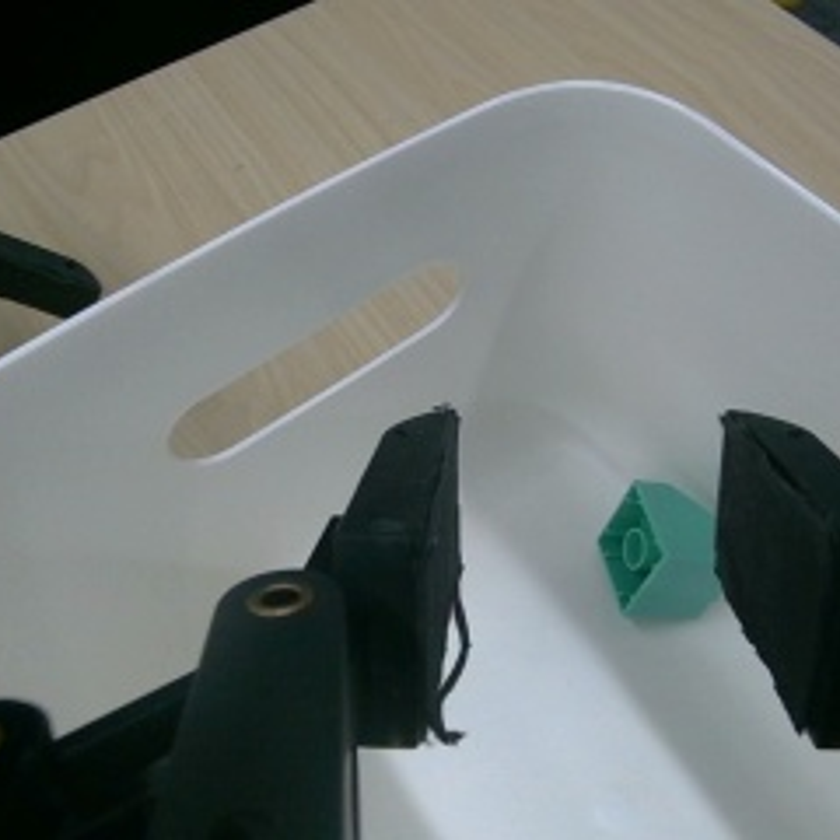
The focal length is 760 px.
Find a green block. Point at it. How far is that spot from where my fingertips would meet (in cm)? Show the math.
Where the fingertips would meet: pixel (583, 464), depth ≈ 11.2 cm
Green block: pixel (656, 540), depth ≈ 23.6 cm
Forward = object depth − fingertip depth = 23.6 − 11.2 = 12.4 cm
Right of the fingertips ≈ 3.2 cm
Down from the fingertips ≈ 3.1 cm
Distance = √(forward² + right² + down²) = √(12.4² + 3.2² + 3.1²) = 13.2 cm
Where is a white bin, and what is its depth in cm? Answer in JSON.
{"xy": [677, 295], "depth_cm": 20.0}
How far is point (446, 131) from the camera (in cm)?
16.3
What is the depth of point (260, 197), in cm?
35.4
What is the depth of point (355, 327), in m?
0.318
